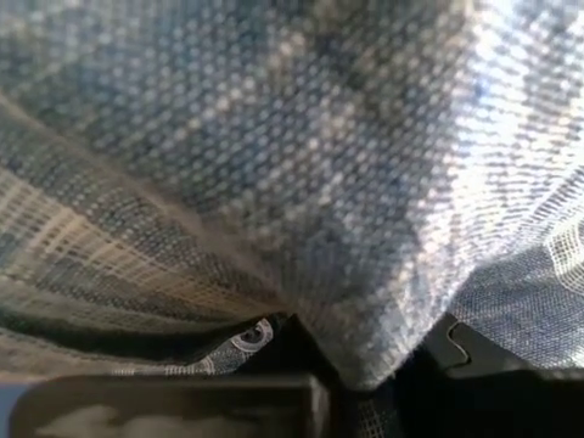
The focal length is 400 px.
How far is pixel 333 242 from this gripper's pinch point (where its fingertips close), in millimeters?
52

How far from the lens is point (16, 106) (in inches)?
2.24

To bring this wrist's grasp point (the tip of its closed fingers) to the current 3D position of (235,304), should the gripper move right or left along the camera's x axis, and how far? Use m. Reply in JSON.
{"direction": "left", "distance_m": 0.032}

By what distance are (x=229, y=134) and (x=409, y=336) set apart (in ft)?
0.143

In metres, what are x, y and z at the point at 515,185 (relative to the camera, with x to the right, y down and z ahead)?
(0.037, -0.006, 0.063)

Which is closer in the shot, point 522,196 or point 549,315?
point 522,196

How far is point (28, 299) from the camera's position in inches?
3.13

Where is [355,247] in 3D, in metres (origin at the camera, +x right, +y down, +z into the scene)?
(0.010, 0.004, 0.060)

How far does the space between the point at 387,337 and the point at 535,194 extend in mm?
36

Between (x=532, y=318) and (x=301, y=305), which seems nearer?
(x=301, y=305)

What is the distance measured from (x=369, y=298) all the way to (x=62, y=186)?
0.169ft

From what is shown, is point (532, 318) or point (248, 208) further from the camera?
point (532, 318)

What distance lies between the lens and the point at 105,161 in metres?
0.060

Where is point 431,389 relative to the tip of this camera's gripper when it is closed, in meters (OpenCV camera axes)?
(0.002, 0.008, -0.047)

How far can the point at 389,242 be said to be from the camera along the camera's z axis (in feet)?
0.194

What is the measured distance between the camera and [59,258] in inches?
2.92

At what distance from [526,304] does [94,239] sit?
102mm

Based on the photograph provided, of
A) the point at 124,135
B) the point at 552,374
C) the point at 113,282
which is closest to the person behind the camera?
the point at 552,374

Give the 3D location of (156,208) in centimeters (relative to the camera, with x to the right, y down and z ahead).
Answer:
(-2.2, -0.2, 6.8)

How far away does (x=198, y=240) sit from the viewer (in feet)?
0.232

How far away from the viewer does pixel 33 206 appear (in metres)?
0.068

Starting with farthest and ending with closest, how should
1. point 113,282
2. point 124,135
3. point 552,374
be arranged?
point 113,282, point 124,135, point 552,374

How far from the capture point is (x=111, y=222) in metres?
0.069

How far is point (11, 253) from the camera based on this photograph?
0.238 feet

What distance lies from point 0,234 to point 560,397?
0.083 m

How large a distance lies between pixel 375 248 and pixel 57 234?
5.4cm
